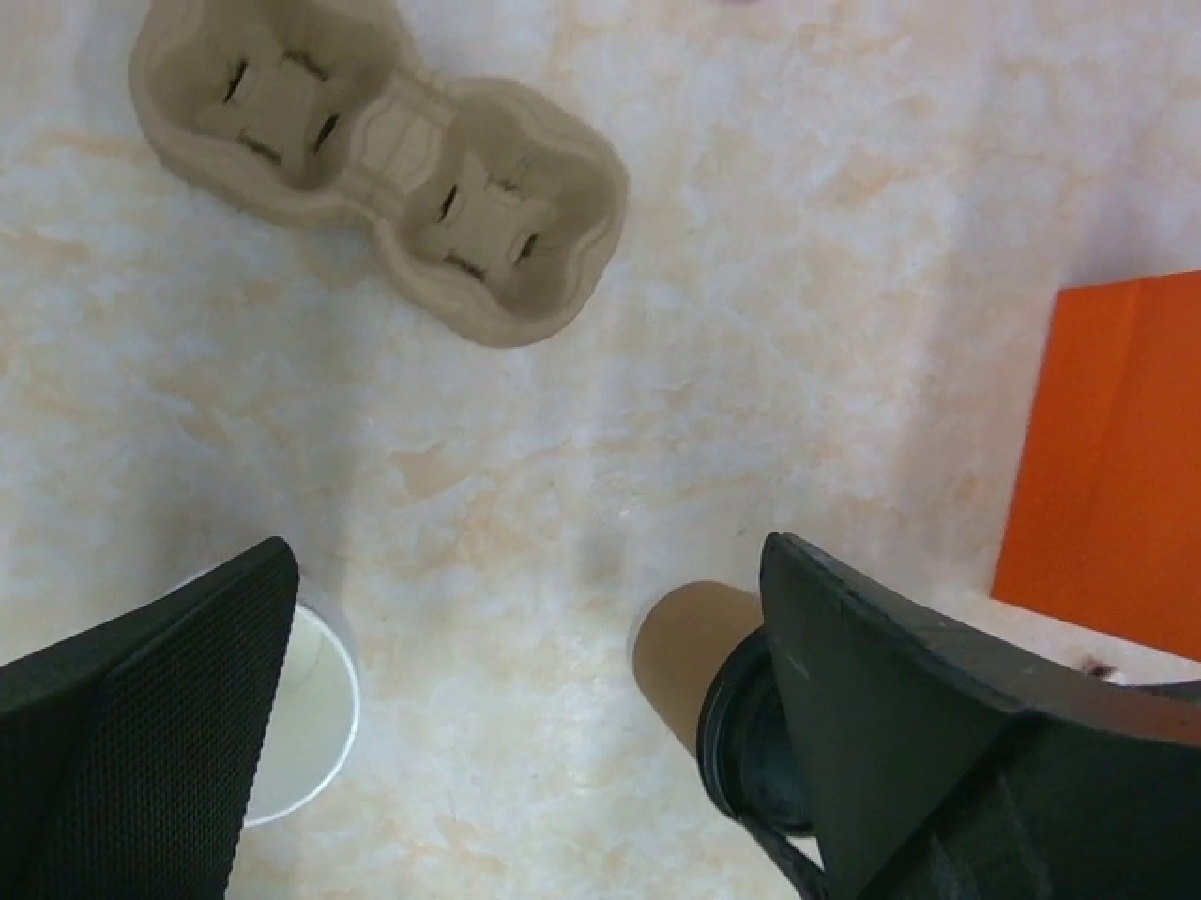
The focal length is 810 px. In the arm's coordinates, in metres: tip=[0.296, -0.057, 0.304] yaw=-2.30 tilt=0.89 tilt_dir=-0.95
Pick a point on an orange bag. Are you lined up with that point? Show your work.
Orange bag: pixel (1158, 529)
Going straight down, the gripper lands at: (379, 482)
Offset right in the picture ≈ 0.408 m
Offset up in the picture ≈ -0.024 m
Picture right, in the arm's axes = (cos(yaw), sin(yaw)) = (cos(-2.30), sin(-2.30)) = (-0.666, -0.746)
Picture up, in the arm's axes = (-sin(yaw), cos(yaw)) = (0.746, -0.666)
Move = offset right × picture right + offset up × picture up = 0.408 × (-0.666, -0.746) + (-0.024) × (0.746, -0.666) = (-0.290, -0.288) m
Goal = tip + move = (0.296, -0.057) + (-0.290, -0.288) = (0.006, -0.345) m
Length of the move = √((-0.290)² + (-0.288)²) = 0.409 m
Lined up (within 0.02 m)? 0.409 ≥ 0.02, so no
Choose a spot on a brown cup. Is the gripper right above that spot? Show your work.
Brown cup: pixel (704, 617)
Going straight down, the gripper lands at: (379, 482)
Offset right in the picture ≈ 0.132 m
Offset up in the picture ≈ -0.056 m
Picture right, in the arm's axes = (cos(yaw), sin(yaw)) = (cos(-2.30), sin(-2.30)) = (-0.666, -0.746)
Picture up, in the arm's axes = (-sin(yaw), cos(yaw)) = (0.746, -0.666)
Move = offset right × picture right + offset up × picture up = 0.132 × (-0.666, -0.746) + (-0.056) × (0.746, -0.666) = (-0.130, -0.061) m
Goal = tip + move = (0.296, -0.057) + (-0.130, -0.061) = (0.166, -0.118) m
Length of the move = √((-0.130)² + (-0.061)²) = 0.144 m
Lined up (within 0.02 m)? 0.144 ≥ 0.02, so no
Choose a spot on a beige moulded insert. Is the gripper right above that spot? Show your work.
Beige moulded insert: pixel (301, 117)
Going straight down, the gripper lands at: (379, 482)
Offset right in the picture ≈ -0.041 m
Offset up in the picture ≈ 0.172 m
Picture right, in the arm's axes = (cos(yaw), sin(yaw)) = (cos(-2.30), sin(-2.30)) = (-0.666, -0.746)
Picture up, in the arm's axes = (-sin(yaw), cos(yaw)) = (0.746, -0.666)
Move = offset right × picture right + offset up × picture up = -0.041 × (-0.666, -0.746) + 0.172 × (0.746, -0.666) = (0.156, -0.084) m
Goal = tip + move = (0.296, -0.057) + (0.156, -0.084) = (0.452, -0.141) m
Length of the move = √(0.156² + (-0.084)²) = 0.177 m
Lined up (within 0.02 m)? 0.177 ≥ 0.02, so no
